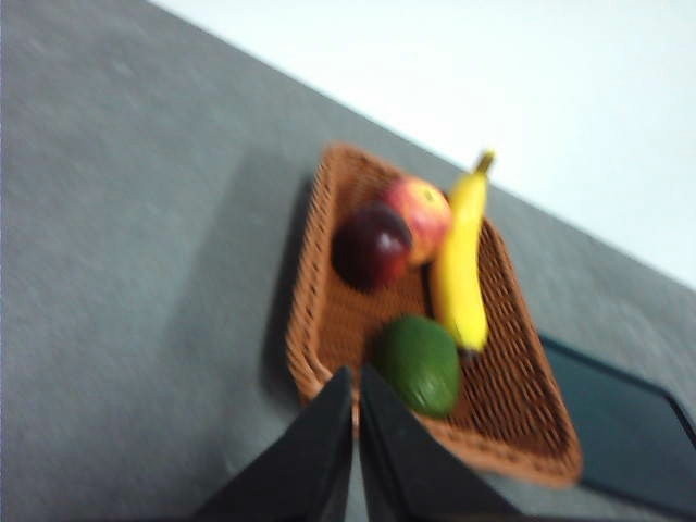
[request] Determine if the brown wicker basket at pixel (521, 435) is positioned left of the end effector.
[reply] No.
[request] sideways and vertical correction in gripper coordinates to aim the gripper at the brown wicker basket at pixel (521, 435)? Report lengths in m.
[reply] Right 0.108 m and down 0.151 m.
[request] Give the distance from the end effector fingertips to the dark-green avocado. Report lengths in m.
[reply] 0.175 m.
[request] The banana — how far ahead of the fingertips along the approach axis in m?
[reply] 0.282 m.
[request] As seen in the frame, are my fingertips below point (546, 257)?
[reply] Yes.
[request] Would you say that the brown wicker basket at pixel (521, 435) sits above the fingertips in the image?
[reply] No.
